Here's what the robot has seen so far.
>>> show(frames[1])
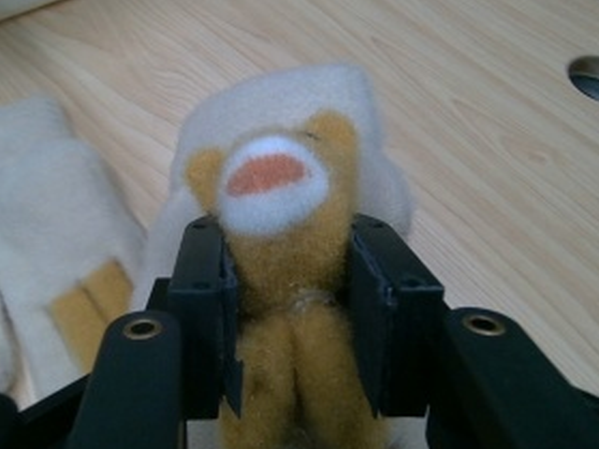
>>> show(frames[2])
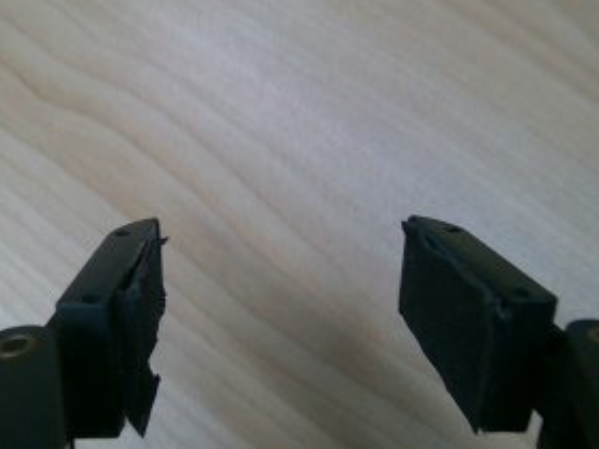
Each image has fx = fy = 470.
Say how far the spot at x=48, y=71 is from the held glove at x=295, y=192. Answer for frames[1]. 285 millimetres.
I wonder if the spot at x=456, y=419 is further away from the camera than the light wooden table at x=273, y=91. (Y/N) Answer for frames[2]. N.
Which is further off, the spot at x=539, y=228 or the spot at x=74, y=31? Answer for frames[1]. The spot at x=74, y=31.
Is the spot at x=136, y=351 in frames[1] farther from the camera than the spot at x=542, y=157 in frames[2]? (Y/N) N.
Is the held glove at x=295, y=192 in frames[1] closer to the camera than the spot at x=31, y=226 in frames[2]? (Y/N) Y.
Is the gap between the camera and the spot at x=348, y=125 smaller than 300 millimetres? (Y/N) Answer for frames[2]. Y.
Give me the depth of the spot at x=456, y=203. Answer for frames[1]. 271 millimetres.
